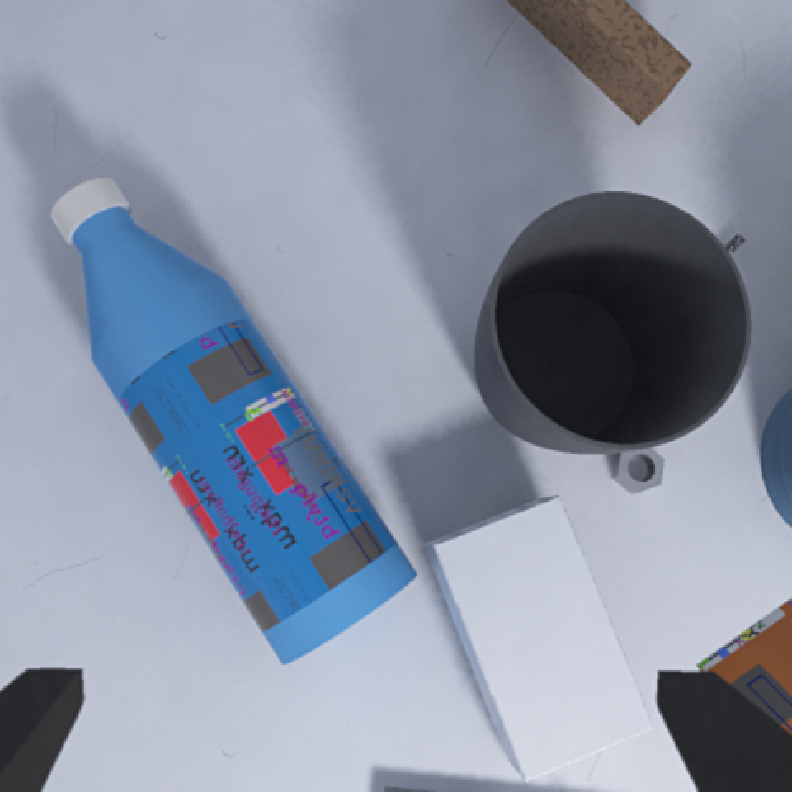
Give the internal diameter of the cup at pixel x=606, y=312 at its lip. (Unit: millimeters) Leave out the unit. 87
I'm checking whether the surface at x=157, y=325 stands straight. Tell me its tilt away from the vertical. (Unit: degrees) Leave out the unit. 88
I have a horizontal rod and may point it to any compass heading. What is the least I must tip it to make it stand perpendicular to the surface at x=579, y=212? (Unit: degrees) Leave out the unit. 2
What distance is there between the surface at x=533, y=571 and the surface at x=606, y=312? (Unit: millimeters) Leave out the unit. 124
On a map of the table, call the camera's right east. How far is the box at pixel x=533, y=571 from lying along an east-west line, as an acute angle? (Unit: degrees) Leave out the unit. 69
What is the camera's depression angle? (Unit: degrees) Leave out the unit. 81
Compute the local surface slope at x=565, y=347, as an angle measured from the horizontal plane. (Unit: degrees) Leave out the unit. 0
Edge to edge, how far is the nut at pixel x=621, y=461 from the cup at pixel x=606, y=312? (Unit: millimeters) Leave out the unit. 9
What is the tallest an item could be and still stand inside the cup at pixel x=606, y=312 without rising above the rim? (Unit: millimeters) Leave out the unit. 98
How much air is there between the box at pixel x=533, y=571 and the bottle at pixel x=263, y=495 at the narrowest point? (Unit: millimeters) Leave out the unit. 9
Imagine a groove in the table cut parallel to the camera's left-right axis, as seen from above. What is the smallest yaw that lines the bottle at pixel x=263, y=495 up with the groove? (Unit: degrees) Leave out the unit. 57
